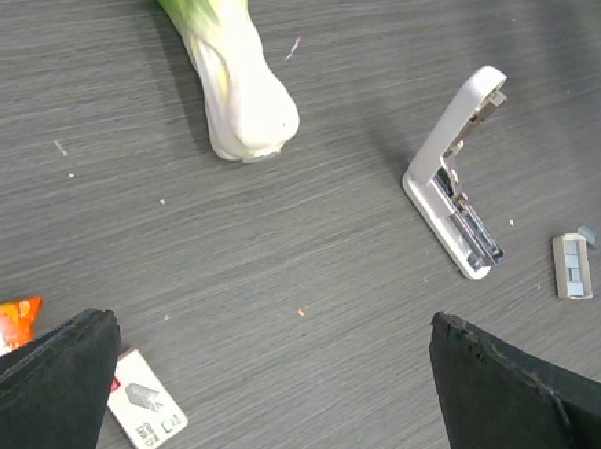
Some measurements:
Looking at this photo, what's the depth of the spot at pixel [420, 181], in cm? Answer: around 41.7 cm
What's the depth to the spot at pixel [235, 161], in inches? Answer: around 14.6 in
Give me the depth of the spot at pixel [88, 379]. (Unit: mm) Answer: around 123 mm
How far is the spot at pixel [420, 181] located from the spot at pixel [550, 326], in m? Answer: around 0.188 m
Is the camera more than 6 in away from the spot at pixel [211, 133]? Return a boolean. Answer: true
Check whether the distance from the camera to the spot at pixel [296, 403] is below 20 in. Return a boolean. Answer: true
